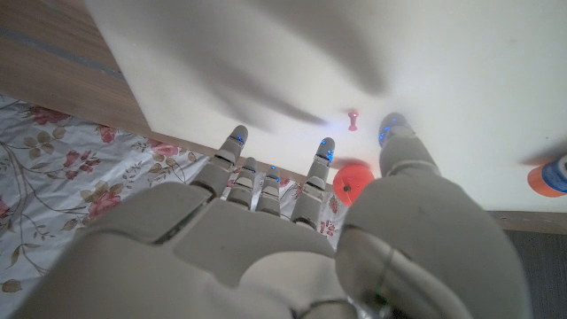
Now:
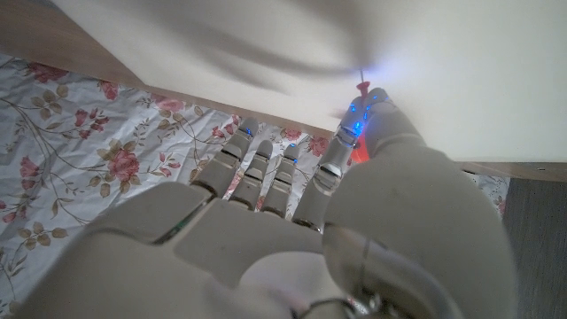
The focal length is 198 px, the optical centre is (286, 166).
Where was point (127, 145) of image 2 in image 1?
[113, 187]
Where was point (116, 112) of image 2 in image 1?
[109, 155]
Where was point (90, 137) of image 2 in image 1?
[77, 178]
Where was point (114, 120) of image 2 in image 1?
[106, 163]
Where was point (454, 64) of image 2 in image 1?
[412, 119]
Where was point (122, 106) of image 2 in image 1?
[117, 149]
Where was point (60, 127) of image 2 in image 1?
[47, 167]
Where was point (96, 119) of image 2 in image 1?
[86, 160]
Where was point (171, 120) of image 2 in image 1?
[163, 165]
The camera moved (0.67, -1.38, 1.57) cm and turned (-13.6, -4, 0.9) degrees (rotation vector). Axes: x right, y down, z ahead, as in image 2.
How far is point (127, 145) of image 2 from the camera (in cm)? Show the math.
In image 1: (113, 187)
Lens distortion: small
With the camera's turn undone = (113, 187) rotated by (13.6, 4, -0.9) degrees = (136, 142)
Parallax in x = 136 - 127 = 9 px, too small to triangulate
Depth by eye ≈ 40.5 cm
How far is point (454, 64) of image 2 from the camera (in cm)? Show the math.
In image 1: (412, 119)
Lens distortion: small, but non-square pixels can throw off triangulation
Depth by eye ≈ 12.7 cm
